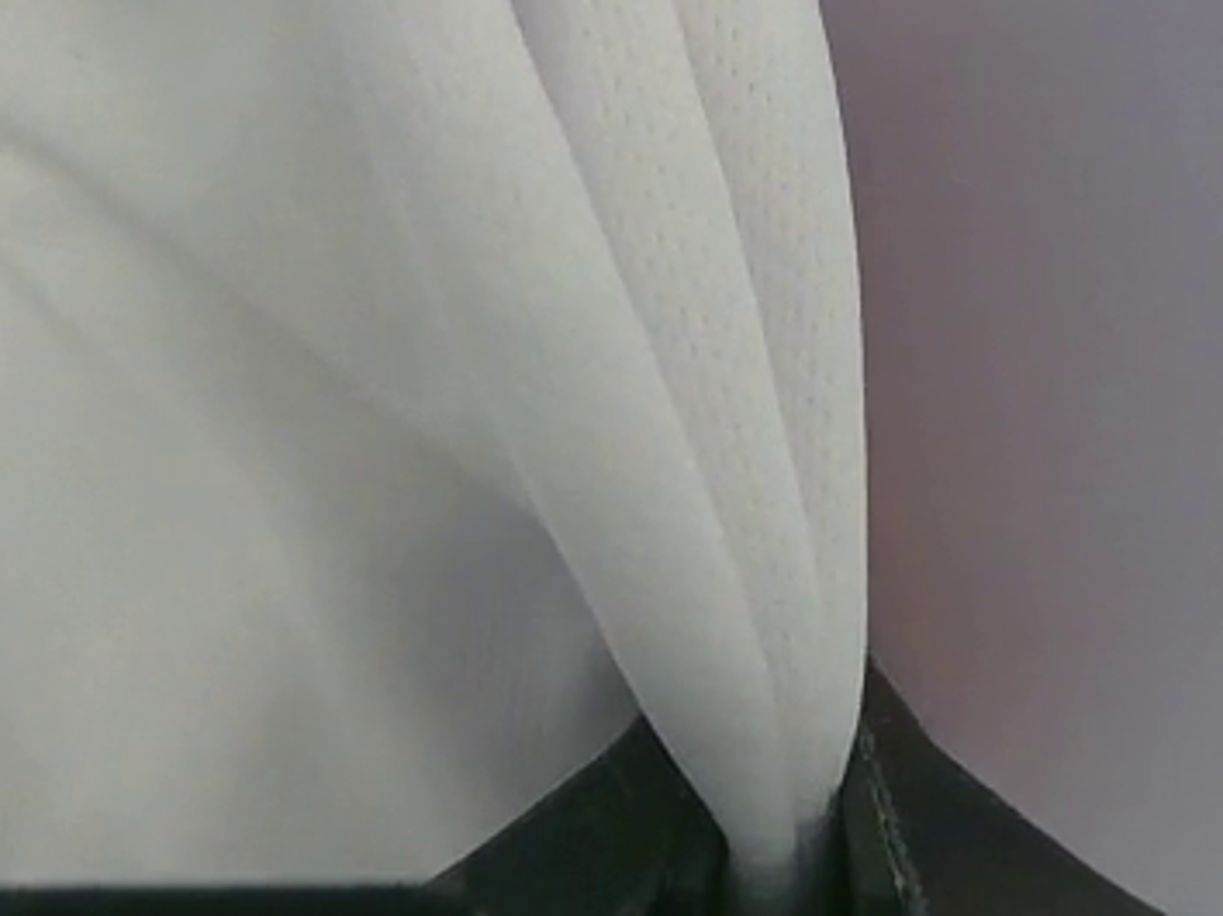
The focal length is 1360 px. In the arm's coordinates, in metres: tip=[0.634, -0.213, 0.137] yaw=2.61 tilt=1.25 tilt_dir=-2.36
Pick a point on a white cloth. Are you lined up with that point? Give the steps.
White cloth: at (260, 240)
Going straight down, the gripper lands at: (475, 733)
Error right in the image ≈ -0.043 m
Error up in the image ≈ 0.064 m
Image right, in the arm's axes = (cos(yaw), sin(yaw)) = (cos(2.61), sin(2.61)) = (-0.862, 0.507)
Image up, in the arm's axes = (-sin(yaw), cos(yaw)) = (-0.507, -0.862)
Move = error right · image right + error up · image up = -0.043 · (-0.862, 0.507) + 0.064 · (-0.507, -0.862) = (0.005, -0.077) m
Target = tip + move = (0.634, -0.213) + (0.005, -0.077) = (0.639, -0.290) m
Distance to move = √(0.005² + (-0.077)²) = 0.077 m
Lined up (within 0.02 m)? 0.077 ≥ 0.02, so no
